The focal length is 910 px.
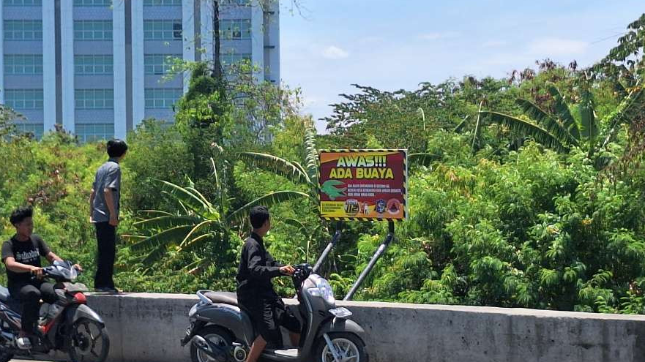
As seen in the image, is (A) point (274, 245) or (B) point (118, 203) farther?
(A) point (274, 245)

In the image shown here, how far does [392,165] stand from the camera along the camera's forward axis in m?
11.5

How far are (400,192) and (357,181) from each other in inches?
23.6

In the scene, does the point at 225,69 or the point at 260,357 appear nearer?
the point at 260,357

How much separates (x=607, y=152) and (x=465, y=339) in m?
7.45

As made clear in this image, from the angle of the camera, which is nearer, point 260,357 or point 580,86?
point 260,357

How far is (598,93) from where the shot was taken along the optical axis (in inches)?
1036

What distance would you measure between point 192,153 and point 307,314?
53.8ft

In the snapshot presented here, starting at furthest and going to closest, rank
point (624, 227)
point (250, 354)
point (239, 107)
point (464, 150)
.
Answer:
1. point (239, 107)
2. point (464, 150)
3. point (624, 227)
4. point (250, 354)

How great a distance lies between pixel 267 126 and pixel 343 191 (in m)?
17.4

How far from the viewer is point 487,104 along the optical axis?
29313 mm

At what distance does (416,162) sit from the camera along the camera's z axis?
20.3 meters

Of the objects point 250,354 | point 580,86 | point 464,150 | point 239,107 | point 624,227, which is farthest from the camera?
point 239,107

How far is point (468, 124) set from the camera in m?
25.6

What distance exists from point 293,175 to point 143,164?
5.61 metres

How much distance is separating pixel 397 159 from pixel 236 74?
67.5 ft

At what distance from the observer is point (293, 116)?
91.2ft

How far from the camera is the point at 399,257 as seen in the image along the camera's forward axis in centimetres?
1430

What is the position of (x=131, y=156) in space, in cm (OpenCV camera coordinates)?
(-510, -64, 2421)

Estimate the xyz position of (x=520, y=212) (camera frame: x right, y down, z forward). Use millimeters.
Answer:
(2938, 468, 13653)

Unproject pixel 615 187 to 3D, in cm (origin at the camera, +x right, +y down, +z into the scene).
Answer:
(422, 9, 1328)

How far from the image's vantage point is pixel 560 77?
122 feet

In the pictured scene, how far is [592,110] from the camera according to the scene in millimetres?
18134
